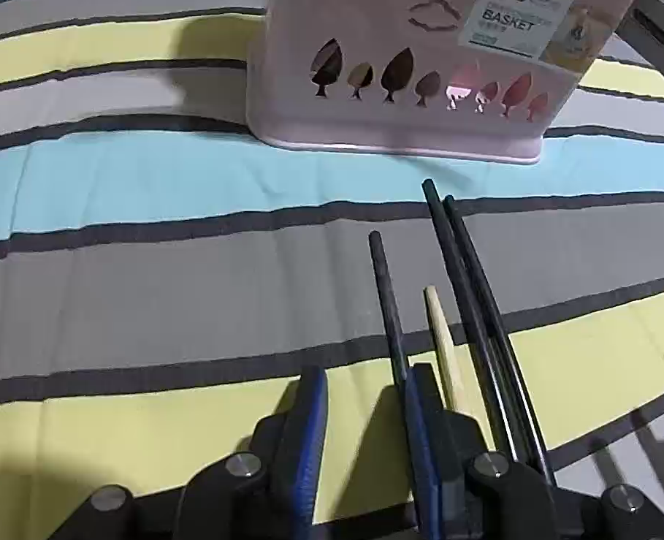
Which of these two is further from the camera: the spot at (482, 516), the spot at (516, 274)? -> The spot at (516, 274), I'd say.
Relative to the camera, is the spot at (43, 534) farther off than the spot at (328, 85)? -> nope
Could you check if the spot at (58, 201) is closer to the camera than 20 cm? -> yep
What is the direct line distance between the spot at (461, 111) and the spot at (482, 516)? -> Estimated: 15.8 cm.
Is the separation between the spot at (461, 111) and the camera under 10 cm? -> nope
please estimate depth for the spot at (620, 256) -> 18.1 cm or so.
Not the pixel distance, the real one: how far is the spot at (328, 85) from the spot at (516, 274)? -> Estimated: 10.2 cm.
